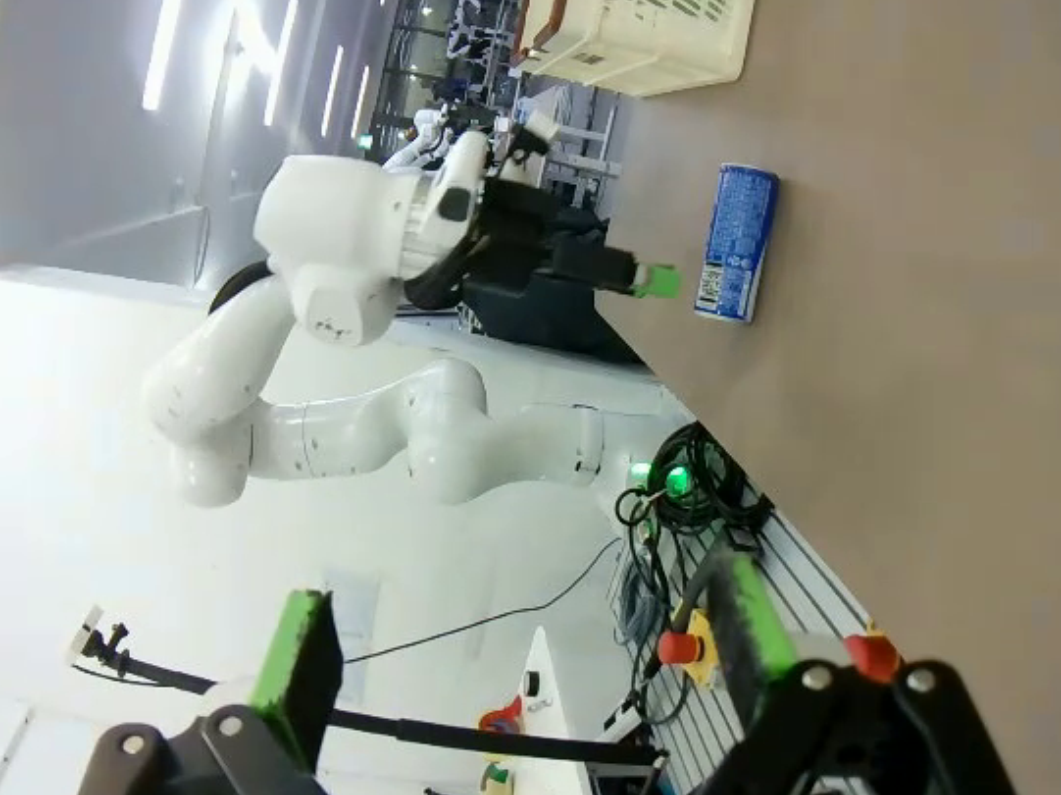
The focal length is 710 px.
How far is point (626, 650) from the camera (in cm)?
115.2
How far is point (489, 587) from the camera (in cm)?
205.5
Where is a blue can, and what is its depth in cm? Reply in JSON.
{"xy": [746, 201], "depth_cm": 56.2}
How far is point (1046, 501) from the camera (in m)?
0.27
